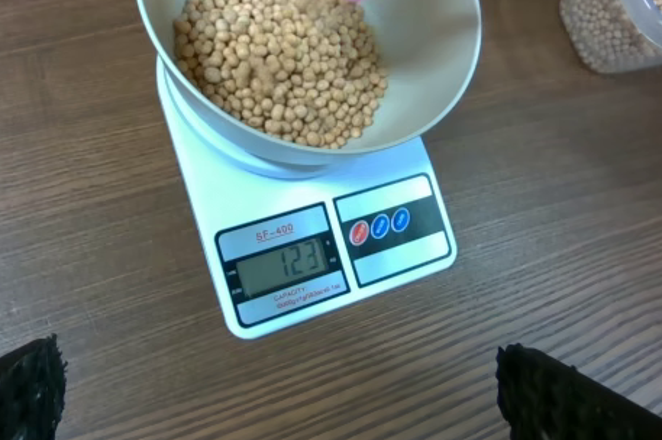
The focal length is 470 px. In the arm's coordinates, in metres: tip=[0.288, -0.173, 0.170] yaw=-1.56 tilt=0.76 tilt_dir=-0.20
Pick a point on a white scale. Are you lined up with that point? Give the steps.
White scale: pixel (315, 242)
Spot straight below the gripper: (226, 348)
Offset right in the image ≈ 0.047 m
Offset up in the image ≈ 0.060 m
Image right, in the arm's axes = (cos(yaw), sin(yaw)) = (cos(-1.56), sin(-1.56)) = (0.011, -1.000)
Image up, in the arm's axes = (-sin(yaw), cos(yaw)) = (1.000, 0.011)
Move = offset right × image right + offset up × image up = 0.047 × (0.011, -1.000) + 0.060 × (1.000, 0.011) = (0.061, -0.046) m
New position = tip + move = (0.288, -0.173) + (0.061, -0.046) = (0.349, -0.219) m
Distance to move = √(0.061² + (-0.046)²) = 0.076 m
Lined up (within 0.02 m)? 0.076 ≥ 0.02, so no
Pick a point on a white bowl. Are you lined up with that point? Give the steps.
White bowl: pixel (425, 13)
Spot straight below the gripper: (226, 348)
Offset right in the image ≈ 0.097 m
Offset up in the image ≈ 0.183 m
Image right, in the arm's axes = (cos(yaw), sin(yaw)) = (cos(-1.56), sin(-1.56)) = (0.011, -1.000)
Image up, in the arm's axes = (-sin(yaw), cos(yaw)) = (1.000, 0.011)
Move = offset right × image right + offset up × image up = 0.097 × (0.011, -1.000) + 0.183 × (1.000, 0.011) = (0.184, -0.095) m
New position = tip + move = (0.288, -0.173) + (0.184, -0.095) = (0.472, -0.268) m
Distance to move = √(0.184² + (-0.095)²) = 0.207 m
Lined up (within 0.02 m)? 0.207 ≥ 0.02, so no
